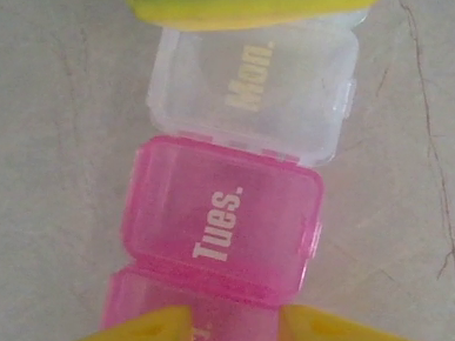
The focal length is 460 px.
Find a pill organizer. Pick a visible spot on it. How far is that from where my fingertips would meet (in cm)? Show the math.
Where the fingertips would meet: at (236, 330), depth ≈ 9.3 cm
Pill organizer: at (251, 106), depth ≈ 9.3 cm
Ahead = object depth − fingertip depth = 9.3 − 9.3 = 0.0 cm
Right of the fingertips ≈ 0.3 cm
Down from the fingertips ≈ -4.5 cm
Total distance = √(ahead² + right² + down²) = √(0.0² + 0.3² + (-4.5)²) = 4.5 cm
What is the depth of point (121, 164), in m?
0.120
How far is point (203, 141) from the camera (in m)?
0.095
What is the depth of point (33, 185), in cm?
12.3
